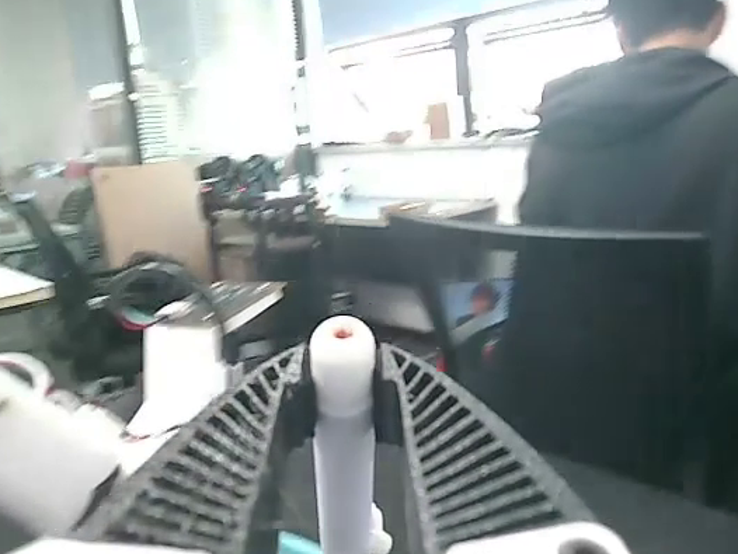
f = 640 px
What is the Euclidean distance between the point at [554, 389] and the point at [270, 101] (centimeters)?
about 291.6 cm

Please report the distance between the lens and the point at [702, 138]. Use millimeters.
about 748 mm

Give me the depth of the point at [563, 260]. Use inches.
about 29.2 in

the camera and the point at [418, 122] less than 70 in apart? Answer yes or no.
no

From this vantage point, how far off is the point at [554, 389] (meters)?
about 0.794 m

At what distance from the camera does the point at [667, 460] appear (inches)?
about 29.8 in

